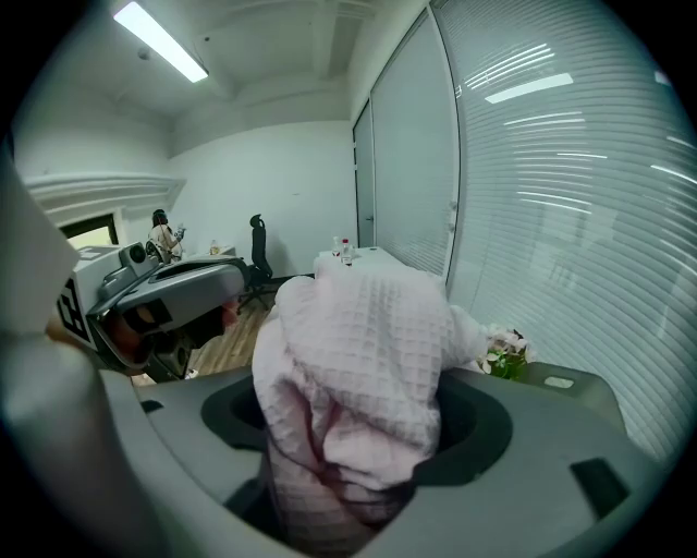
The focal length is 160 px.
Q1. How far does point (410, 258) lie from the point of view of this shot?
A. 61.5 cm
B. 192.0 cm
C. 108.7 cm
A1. C

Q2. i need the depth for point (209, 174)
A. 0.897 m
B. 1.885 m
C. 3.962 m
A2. B

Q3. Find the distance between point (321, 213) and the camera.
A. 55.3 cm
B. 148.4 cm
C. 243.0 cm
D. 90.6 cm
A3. C

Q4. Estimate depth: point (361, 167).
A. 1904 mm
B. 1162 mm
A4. A

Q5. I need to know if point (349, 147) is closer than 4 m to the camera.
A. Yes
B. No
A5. A

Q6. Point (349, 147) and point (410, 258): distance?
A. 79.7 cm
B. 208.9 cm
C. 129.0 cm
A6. B

